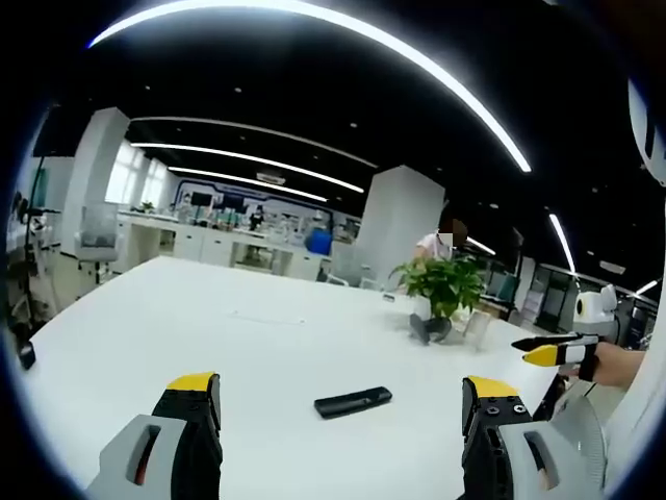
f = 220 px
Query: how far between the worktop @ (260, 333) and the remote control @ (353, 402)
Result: 30 centimetres.
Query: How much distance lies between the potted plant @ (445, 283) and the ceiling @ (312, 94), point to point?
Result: 167 centimetres.
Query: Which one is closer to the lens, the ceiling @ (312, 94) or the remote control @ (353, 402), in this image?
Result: The remote control.
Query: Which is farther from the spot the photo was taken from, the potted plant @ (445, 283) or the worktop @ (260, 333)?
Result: The potted plant.
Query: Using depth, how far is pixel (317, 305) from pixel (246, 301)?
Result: 27 centimetres.
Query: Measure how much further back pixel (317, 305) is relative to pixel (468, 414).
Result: 76 centimetres.
